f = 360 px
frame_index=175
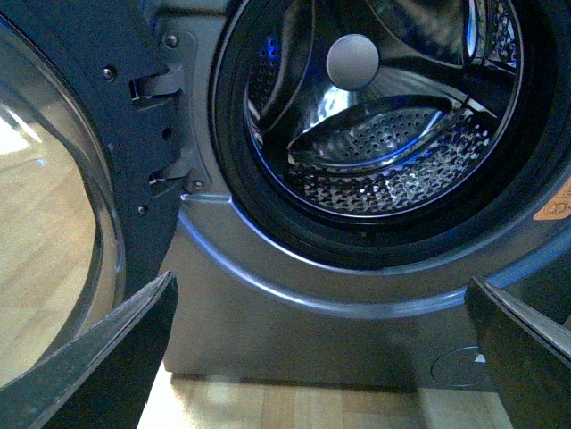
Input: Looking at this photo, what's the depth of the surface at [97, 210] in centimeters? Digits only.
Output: 24.9
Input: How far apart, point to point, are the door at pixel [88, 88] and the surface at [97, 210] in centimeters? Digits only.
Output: 8.7
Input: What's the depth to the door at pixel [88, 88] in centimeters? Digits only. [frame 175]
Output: 25.2
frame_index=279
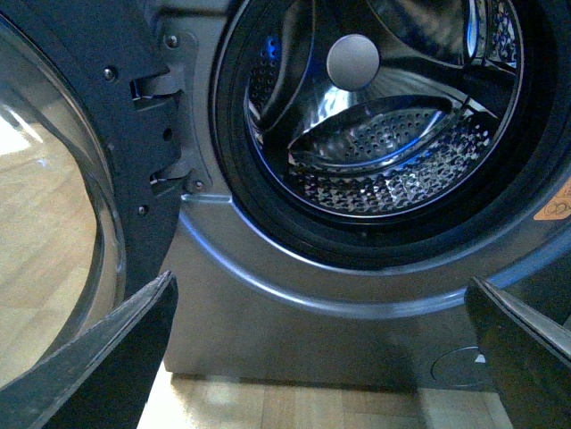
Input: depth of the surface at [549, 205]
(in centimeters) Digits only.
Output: 40.3
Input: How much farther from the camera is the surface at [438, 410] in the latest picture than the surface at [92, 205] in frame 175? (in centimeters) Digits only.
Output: 37.0
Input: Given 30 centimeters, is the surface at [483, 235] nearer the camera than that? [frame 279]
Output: no
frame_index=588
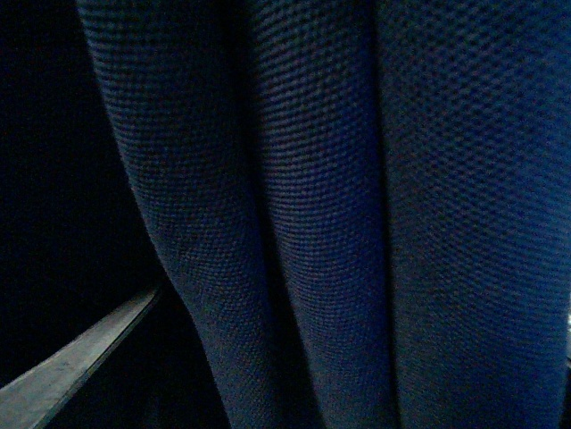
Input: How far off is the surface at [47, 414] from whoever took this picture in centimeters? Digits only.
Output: 5.4
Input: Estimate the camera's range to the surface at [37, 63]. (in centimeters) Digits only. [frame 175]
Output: 21.3
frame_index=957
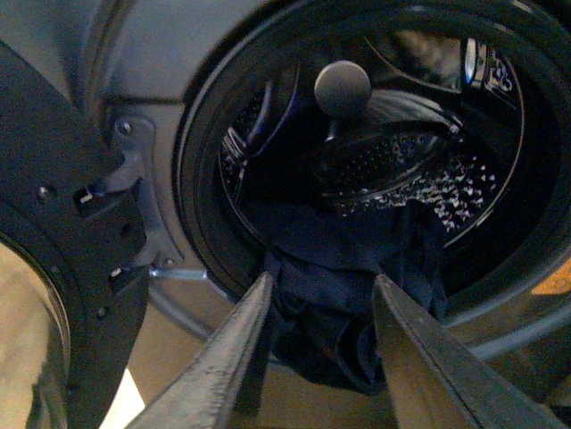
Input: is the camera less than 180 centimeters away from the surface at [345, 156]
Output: yes
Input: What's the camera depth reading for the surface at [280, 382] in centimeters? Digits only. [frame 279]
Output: 65.7
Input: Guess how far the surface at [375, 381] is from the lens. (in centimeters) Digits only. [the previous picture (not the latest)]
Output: 7.0
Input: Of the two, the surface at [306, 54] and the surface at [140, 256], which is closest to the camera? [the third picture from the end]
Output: surface at [140, 256]
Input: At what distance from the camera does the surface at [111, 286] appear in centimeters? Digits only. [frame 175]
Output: 28.7
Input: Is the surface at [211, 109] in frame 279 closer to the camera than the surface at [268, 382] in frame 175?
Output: yes
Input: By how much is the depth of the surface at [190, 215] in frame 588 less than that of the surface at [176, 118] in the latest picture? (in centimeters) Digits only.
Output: 22.4
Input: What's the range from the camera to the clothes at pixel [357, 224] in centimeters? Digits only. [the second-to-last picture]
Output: 5.8
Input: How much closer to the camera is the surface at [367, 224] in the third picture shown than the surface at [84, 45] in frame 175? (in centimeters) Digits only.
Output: 18.2
